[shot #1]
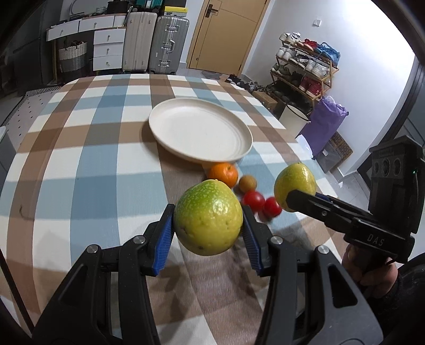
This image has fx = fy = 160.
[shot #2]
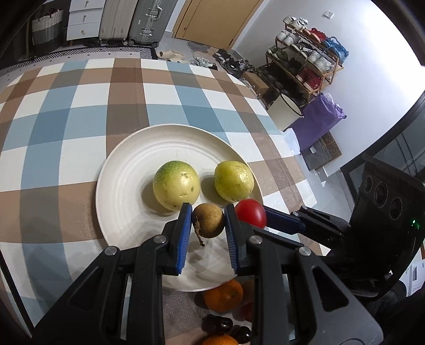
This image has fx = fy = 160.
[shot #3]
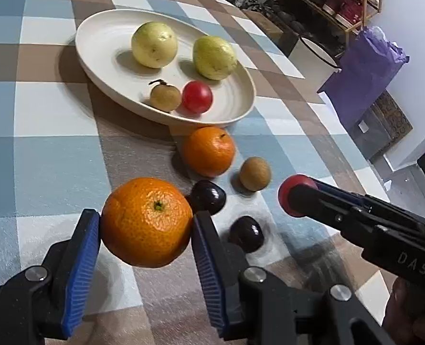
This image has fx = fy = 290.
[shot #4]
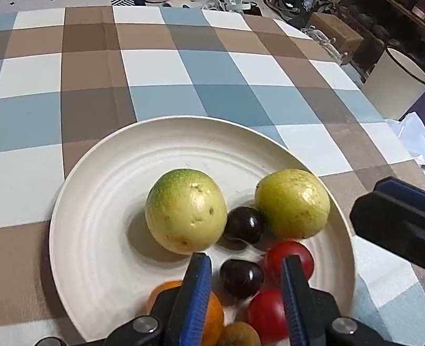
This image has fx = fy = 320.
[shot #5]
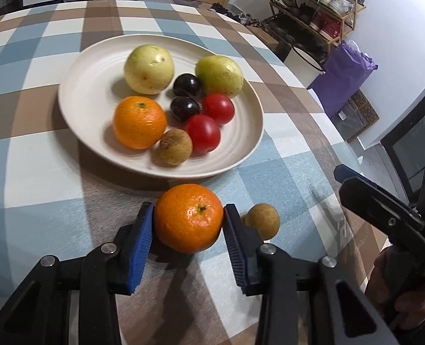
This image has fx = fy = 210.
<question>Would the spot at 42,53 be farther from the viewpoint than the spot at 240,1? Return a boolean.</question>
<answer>False</answer>
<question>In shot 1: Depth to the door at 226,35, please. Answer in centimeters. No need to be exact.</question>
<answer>About 193 centimeters</answer>
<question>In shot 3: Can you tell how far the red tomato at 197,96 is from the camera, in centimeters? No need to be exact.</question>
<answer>About 26 centimeters</answer>
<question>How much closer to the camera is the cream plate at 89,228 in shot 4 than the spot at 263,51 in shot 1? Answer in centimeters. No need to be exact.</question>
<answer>190 centimeters</answer>
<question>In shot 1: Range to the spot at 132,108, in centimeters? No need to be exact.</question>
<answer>About 32 centimeters</answer>
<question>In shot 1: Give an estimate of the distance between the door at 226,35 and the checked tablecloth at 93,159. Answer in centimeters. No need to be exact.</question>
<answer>About 272 centimeters</answer>
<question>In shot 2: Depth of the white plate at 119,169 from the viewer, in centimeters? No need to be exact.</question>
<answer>About 16 centimeters</answer>
